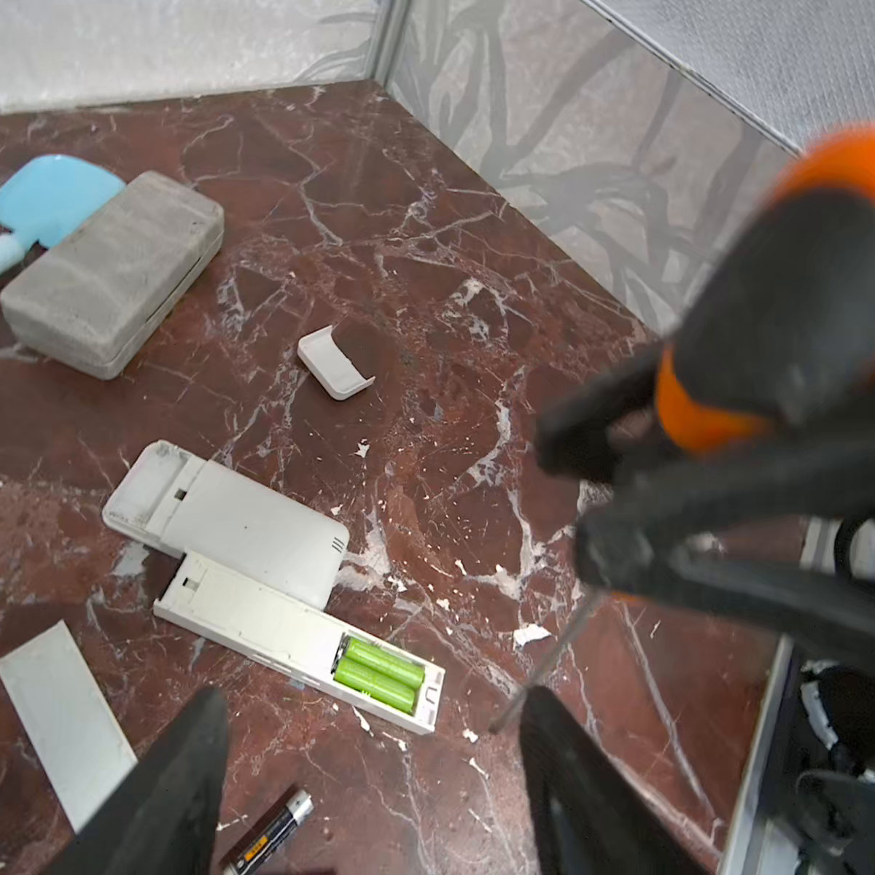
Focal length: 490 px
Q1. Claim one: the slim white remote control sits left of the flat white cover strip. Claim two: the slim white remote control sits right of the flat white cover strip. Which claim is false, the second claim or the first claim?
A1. the first claim

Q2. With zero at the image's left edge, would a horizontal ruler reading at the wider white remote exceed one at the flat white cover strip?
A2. yes

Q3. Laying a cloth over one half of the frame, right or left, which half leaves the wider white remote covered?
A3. left

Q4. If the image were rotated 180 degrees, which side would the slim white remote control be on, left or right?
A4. right

